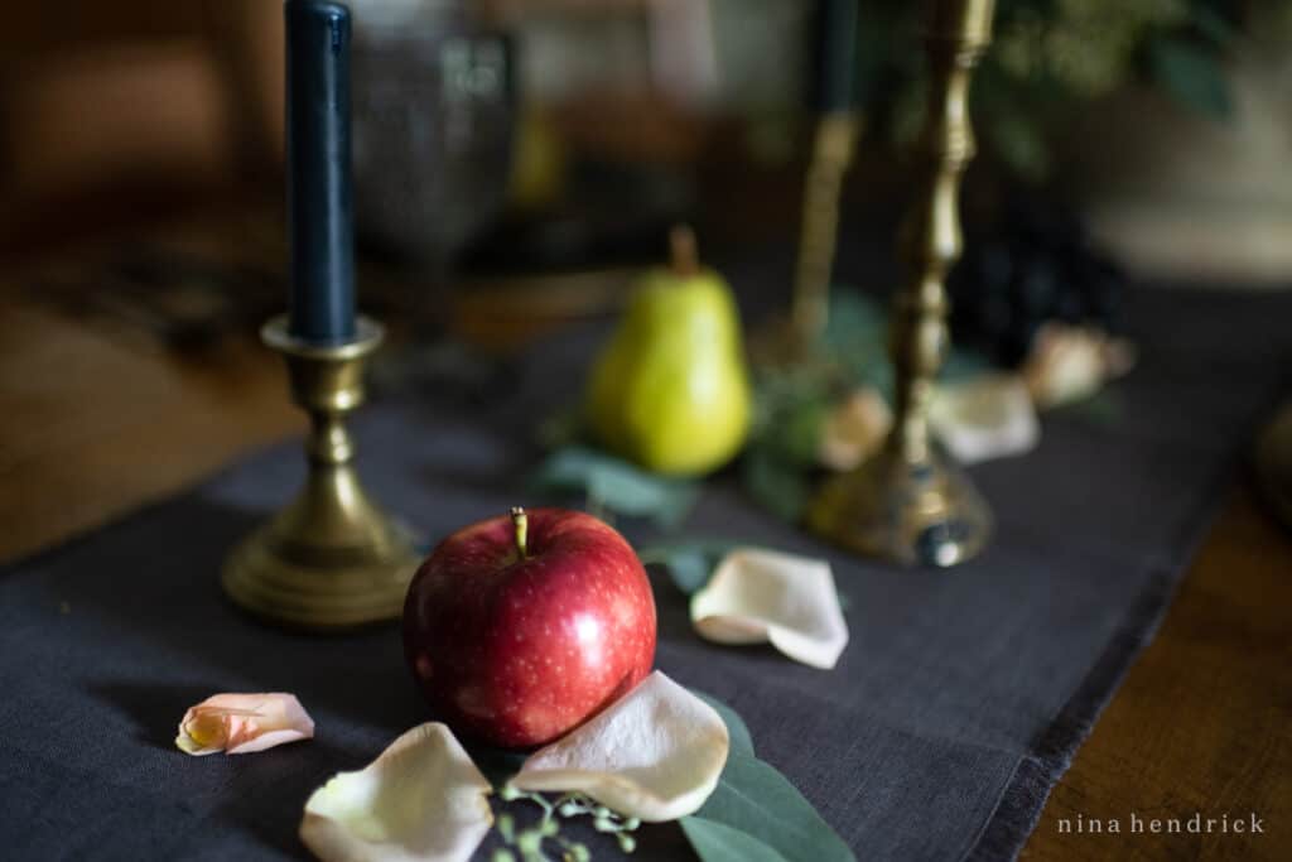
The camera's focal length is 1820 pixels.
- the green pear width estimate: 62 millimeters
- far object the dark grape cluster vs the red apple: the dark grape cluster
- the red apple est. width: 76 millimeters
